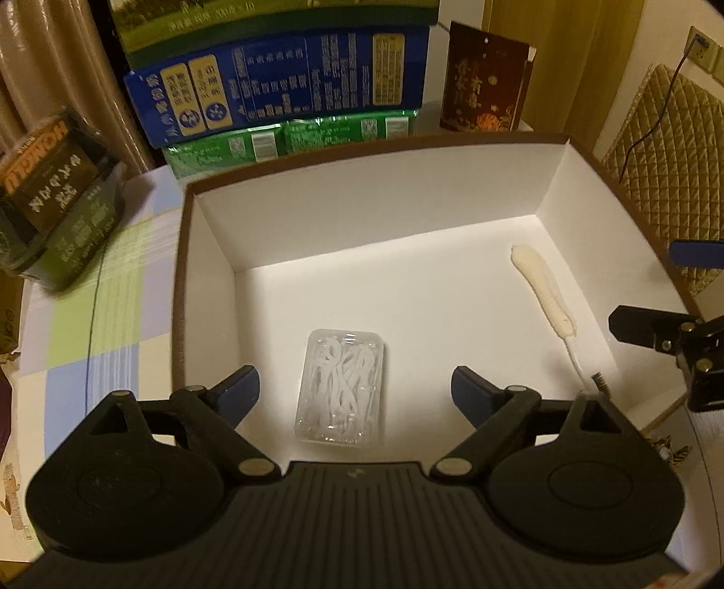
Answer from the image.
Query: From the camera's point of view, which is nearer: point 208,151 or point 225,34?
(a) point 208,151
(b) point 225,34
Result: (b)
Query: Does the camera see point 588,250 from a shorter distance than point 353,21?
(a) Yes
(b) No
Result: (b)
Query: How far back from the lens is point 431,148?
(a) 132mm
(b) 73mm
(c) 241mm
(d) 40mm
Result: (c)
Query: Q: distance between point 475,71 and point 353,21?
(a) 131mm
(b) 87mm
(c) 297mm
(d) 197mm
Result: (d)
